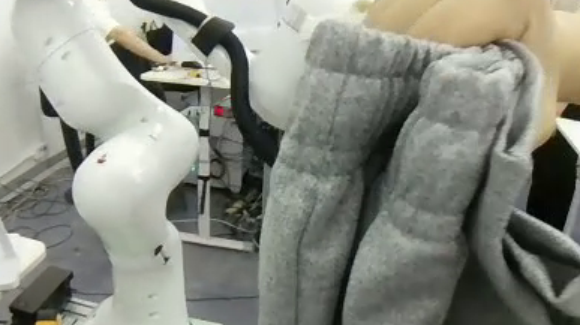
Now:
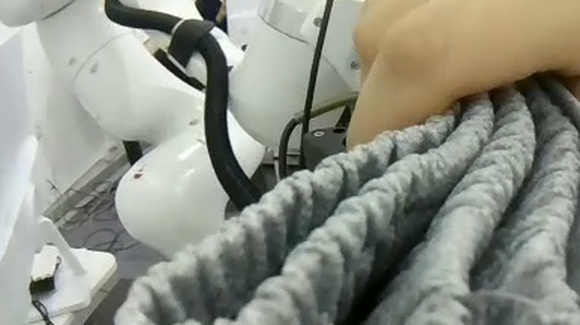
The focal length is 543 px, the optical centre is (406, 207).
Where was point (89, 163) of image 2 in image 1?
[18, 160]
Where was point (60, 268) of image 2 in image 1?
out of view
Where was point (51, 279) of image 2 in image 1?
out of view
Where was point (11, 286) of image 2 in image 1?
out of view
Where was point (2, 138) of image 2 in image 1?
out of view
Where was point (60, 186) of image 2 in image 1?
out of view
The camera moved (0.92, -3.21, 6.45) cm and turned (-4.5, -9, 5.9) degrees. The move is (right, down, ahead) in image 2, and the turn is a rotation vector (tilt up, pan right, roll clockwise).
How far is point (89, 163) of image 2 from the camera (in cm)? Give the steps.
Same point in image 1: (18, 160)
Lens distortion: too large to triangulate
Estimated depth ≈ 309.3 cm
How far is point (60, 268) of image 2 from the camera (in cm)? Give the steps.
Same point in image 1: out of view, so can't triangulate
Estimated depth ≈ 86.4 cm
